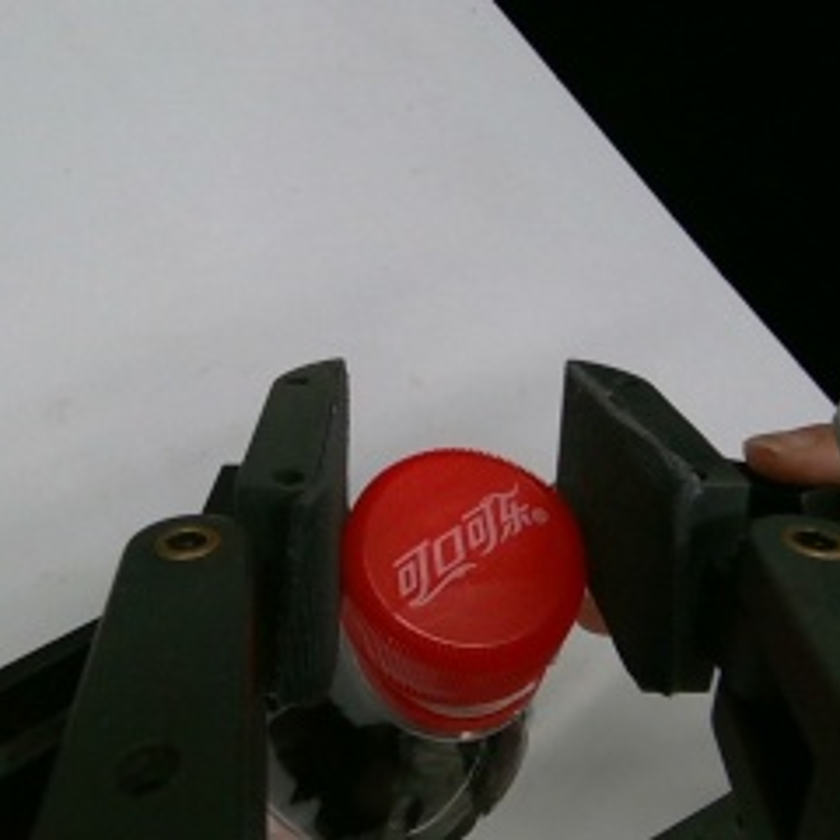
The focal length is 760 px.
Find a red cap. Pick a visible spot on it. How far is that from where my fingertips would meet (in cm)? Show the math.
Where the fingertips would meet: at (467, 470), depth ≈ 11.4 cm
Red cap: at (460, 568), depth ≈ 9.1 cm
Ahead = object depth - fingertip depth = 9.1 - 11.4 = -2.3 cm
Right of the fingertips ≈ -0.3 cm
Down from the fingertips ≈ 1.0 cm
Total distance = √(ahead² + right² + down²) = √((-2.3)² + (-0.3)² + 1.0²) = 2.5 cm
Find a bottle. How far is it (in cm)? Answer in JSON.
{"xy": [393, 761], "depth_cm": 13.6}
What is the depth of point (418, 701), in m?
0.092
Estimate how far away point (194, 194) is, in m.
0.353
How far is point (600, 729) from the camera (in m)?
0.316
